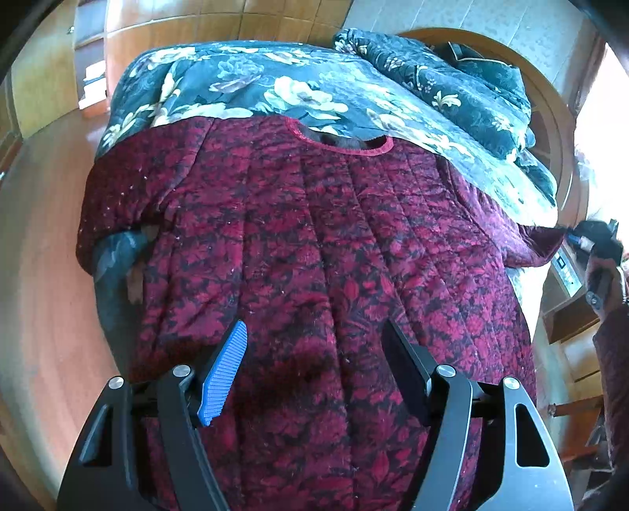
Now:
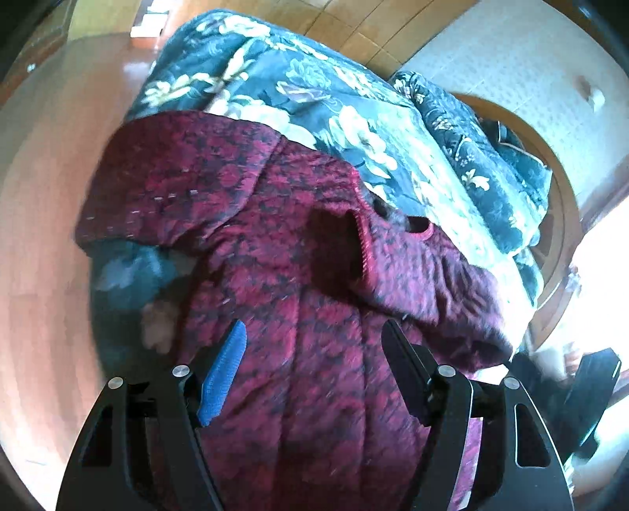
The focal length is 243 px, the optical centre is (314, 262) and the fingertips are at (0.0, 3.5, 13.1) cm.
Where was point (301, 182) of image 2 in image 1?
[236, 142]
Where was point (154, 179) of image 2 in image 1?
[117, 184]
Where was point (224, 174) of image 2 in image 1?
[168, 159]
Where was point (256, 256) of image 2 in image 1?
[200, 201]
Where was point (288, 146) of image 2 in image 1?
[222, 123]
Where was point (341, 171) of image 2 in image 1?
[276, 123]
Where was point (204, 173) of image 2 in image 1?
[154, 165]
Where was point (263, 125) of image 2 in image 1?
[196, 117]
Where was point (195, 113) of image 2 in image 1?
[140, 131]
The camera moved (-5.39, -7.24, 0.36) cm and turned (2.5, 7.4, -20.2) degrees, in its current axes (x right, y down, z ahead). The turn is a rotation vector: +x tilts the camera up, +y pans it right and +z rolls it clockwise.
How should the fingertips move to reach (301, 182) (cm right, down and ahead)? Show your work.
Same point in image 1: (236, 142)
Lens distortion: too large to triangulate
Depth ≈ 23.0 cm
Right of the camera ≈ -1.3 cm
Down from the camera ≈ -7.9 cm
Offset = (right, down, depth) - fingertips = (-1.3, -7.9, 23.0) - (0.0, 3.5, 13.1) = (-1.3, -11.4, 9.9) cm
Would closing now pinch that exact spot? no
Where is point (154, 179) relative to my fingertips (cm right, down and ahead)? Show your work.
Same point in image 1: (117, 184)
Lens distortion: too large to triangulate
Depth ≈ 14.8 cm
Right of the camera ≈ -12.3 cm
Down from the camera ≈ -6.3 cm
Offset = (right, down, depth) - fingertips = (-12.3, -6.3, 14.8) - (0.0, 3.5, 13.1) = (-12.3, -9.8, 1.7) cm
Would closing now pinch that exact spot? no
